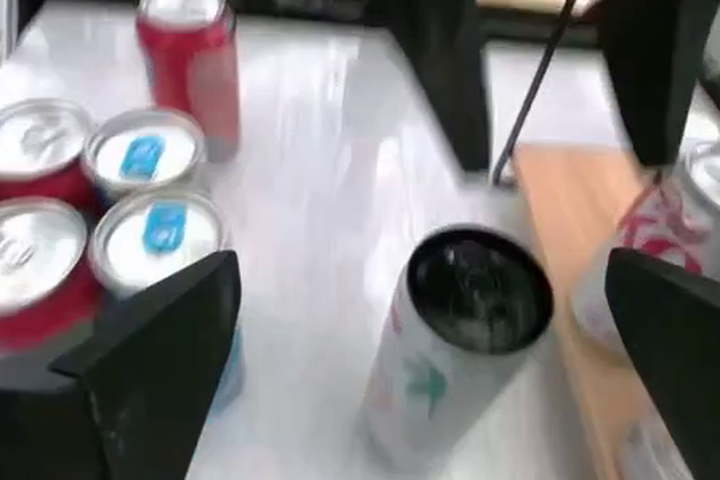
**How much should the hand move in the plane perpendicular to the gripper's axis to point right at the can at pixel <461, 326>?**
Right 1.9 cm, down 4.7 cm.

